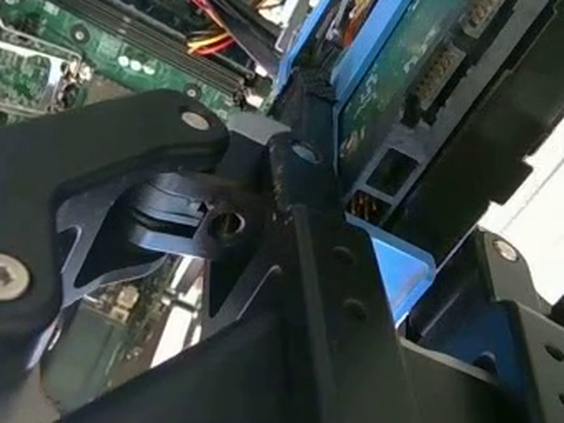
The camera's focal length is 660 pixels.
Input: How far is the surface at (138, 125) located from the surface at (293, 205)?
(A) 2.0 inches
(B) 4.0 inches
(C) 0.5 inches
(D) 1.0 inches
Output: D
Input: how far the surface at (120, 12) from the surface at (19, 248)
(A) 13.0 inches
(B) 23.3 inches
(C) 41.5 inches
(D) 7.3 inches
Output: A
Input: Depth-wise, which is further back, the surface at (310, 313) or the surface at (120, 12)?
(A) the surface at (120, 12)
(B) the surface at (310, 313)
Output: A
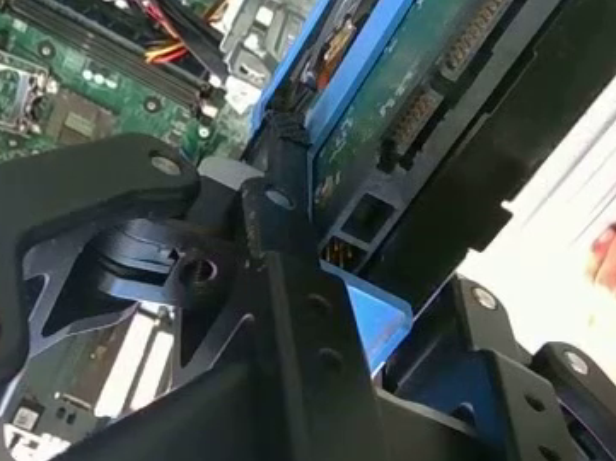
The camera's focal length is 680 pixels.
Input: How far is the surface at (599, 410) located from the surface at (12, 280)?
(A) 7.6 inches
(B) 3.5 inches
(C) 36.3 inches
(D) 16.7 inches
Output: B
Input: how far the surface at (183, 315) from the surface at (377, 279)
(A) 2.6 inches
(B) 1.5 inches
(C) 0.8 inches
(D) 4.5 inches
Output: B
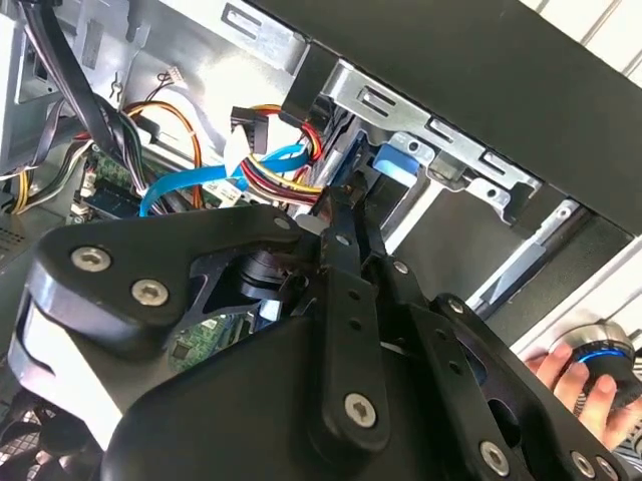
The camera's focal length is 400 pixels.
Input: How far is the surface at (130, 156) located from the surface at (625, 16)?
(A) 3.7 inches
(B) 6.9 inches
(C) 2.0 inches
(D) 12.8 inches
Output: D
Input: how far the surface at (513, 49) from the surface at (333, 234)
(A) 2.9 inches
(B) 1.7 inches
Output: A
